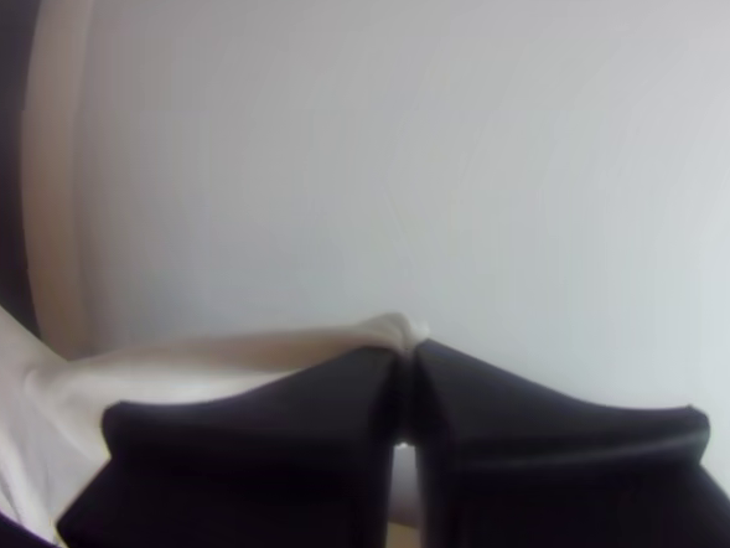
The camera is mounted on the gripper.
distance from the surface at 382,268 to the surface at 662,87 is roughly 531 millimetres
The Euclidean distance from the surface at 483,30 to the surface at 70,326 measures 1555 millimetres.
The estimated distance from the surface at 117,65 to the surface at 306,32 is 611 millimetres.
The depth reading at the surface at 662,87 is 458 millimetres.
